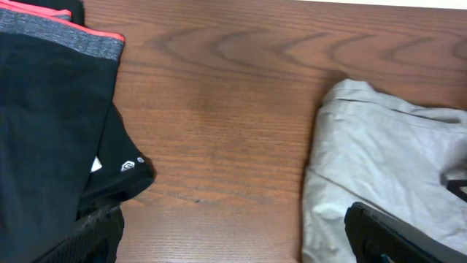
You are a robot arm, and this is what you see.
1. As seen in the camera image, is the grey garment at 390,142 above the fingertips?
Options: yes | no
yes
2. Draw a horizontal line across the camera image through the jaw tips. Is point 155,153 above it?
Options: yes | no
yes
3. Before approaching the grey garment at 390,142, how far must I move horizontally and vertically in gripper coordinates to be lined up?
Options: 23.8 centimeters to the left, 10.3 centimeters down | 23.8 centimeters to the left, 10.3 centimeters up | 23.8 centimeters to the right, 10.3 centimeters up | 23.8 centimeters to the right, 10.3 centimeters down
23.8 centimeters to the right, 10.3 centimeters down
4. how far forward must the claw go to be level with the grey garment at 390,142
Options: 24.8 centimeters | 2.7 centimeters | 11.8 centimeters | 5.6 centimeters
24.8 centimeters
